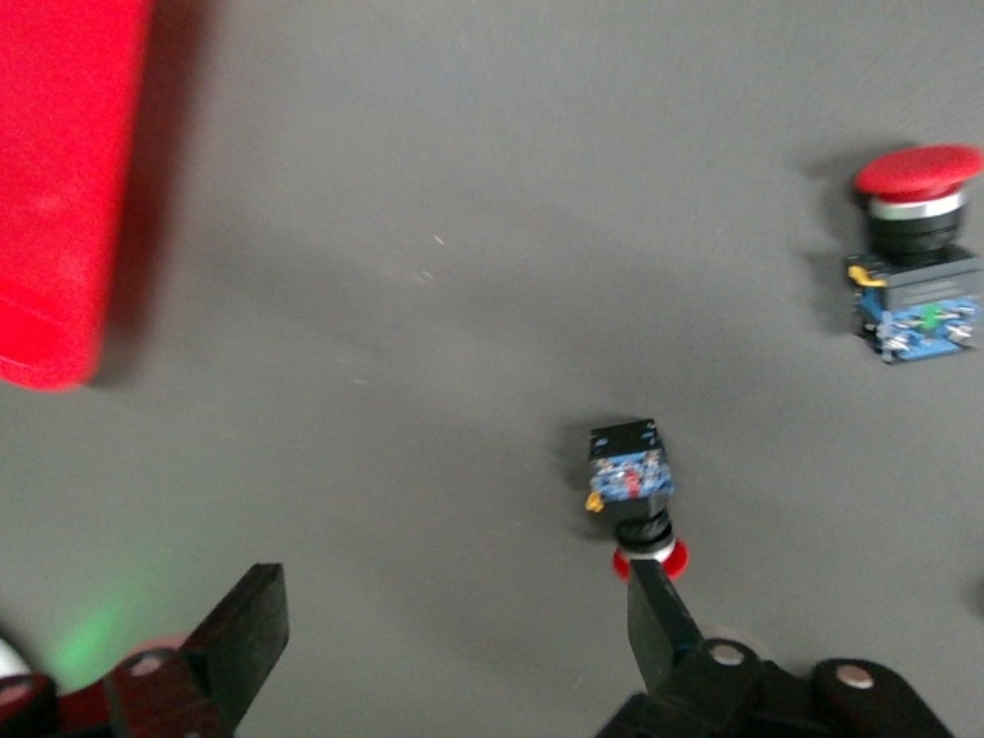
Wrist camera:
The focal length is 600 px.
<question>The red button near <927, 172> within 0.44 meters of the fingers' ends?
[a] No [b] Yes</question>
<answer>b</answer>
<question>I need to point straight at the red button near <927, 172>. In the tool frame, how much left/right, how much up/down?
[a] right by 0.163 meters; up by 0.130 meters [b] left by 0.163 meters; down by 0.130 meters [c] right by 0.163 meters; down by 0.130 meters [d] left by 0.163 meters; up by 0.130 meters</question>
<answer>a</answer>
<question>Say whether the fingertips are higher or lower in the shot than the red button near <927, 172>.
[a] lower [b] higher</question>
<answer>a</answer>
